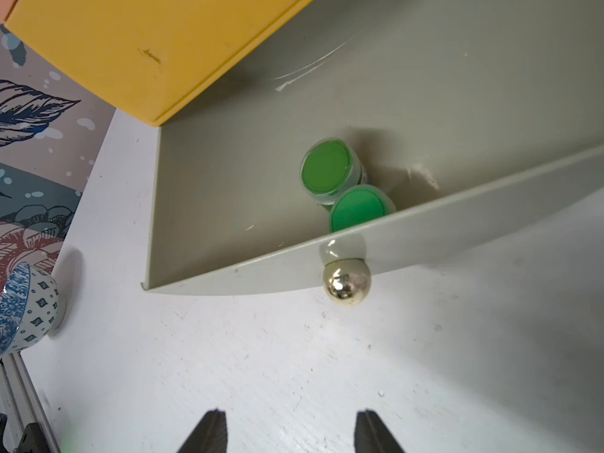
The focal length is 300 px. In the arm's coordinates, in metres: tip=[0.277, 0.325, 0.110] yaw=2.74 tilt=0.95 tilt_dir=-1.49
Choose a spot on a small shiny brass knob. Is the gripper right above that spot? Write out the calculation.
Small shiny brass knob: at (347, 274)
Going straight down, the gripper lands at: (385, 400)
Offset right in the picture ≈ 0.006 m (as if seen from straight overhead; perspective puts the point's pixel left of the landing spot)
Offset up in the picture ≈ 0.055 m
Picture right, in the arm's axes = (cos(yaw), sin(yaw)) = (cos(2.74), sin(2.74)) = (-0.920, 0.391)
Picture up, in the arm's axes = (-sin(yaw), cos(yaw)) = (-0.391, -0.920)
Move = offset right × picture right + offset up × picture up = 0.006 × (-0.920, 0.391) + 0.055 × (-0.391, -0.920) = (-0.027, -0.048) m
Target = tip + move = (0.277, 0.325) + (-0.027, -0.048) = (0.250, 0.277) m
Length of the move = √((-0.027)² + (-0.048)²) = 0.055 m
Lined up (within 0.02 m)? 0.055 ≥ 0.02, so no
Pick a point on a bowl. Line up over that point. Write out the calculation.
Bowl: at (30, 310)
Going straight down, the gripper lands at: (385, 400)
Offset right in the picture ≈ -0.428 m
Offset up in the picture ≈ 0.076 m
Picture right, in the arm's axes = (cos(yaw), sin(yaw)) = (cos(2.74), sin(2.74)) = (-0.920, 0.391)
Picture up, in the arm's axes = (-sin(yaw), cos(yaw)) = (-0.391, -0.920)
Move = offset right × picture right + offset up × picture up = -0.428 × (-0.920, 0.391) + 0.076 × (-0.391, -0.920) = (0.364, -0.237) m
Target = tip + move = (0.277, 0.325) + (0.364, -0.237) = (0.641, 0.088) m
Length of the move = √(0.364² + (-0.237)²) = 0.434 m
Lined up before moving (within 0.02 m)? 0.434 ≥ 0.02, so no
